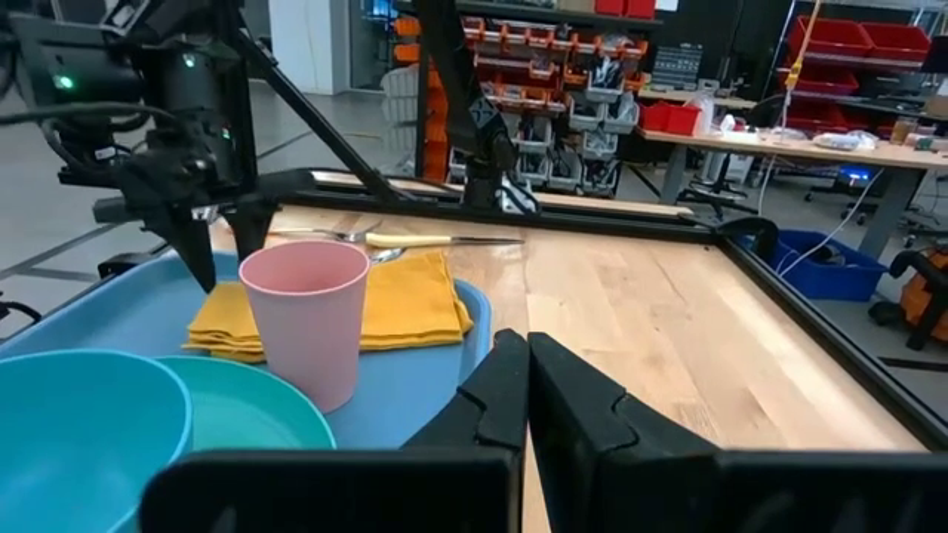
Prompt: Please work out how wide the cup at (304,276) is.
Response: 6.8 cm.

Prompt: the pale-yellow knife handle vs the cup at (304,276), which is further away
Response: The pale-yellow knife handle.

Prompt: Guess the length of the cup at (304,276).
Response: 10.3 cm.

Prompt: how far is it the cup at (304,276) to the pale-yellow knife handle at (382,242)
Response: 26.6 cm.

